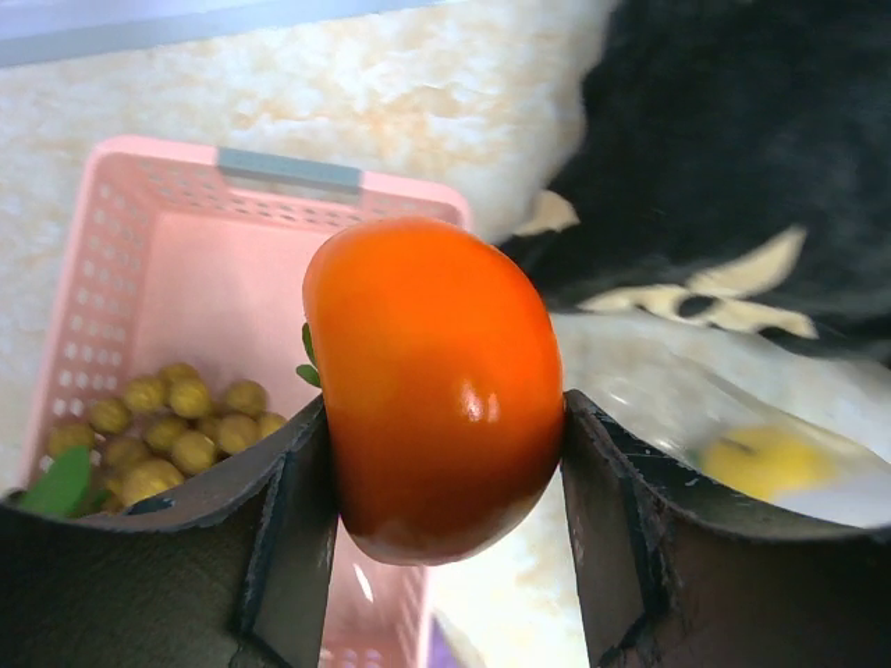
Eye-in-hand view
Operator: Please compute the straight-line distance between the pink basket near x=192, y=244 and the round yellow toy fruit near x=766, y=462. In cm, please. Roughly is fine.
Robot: Approx. 41 centimeters.
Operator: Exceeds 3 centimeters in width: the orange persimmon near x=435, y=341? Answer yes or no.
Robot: Yes.
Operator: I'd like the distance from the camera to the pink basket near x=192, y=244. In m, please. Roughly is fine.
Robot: Approx. 0.36 meters.
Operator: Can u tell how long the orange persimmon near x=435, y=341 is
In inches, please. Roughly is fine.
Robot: Approx. 3 inches.
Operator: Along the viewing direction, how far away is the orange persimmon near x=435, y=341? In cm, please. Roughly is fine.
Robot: Approx. 11 centimeters.
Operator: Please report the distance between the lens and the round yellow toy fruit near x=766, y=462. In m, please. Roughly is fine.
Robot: Approx. 0.35 meters.
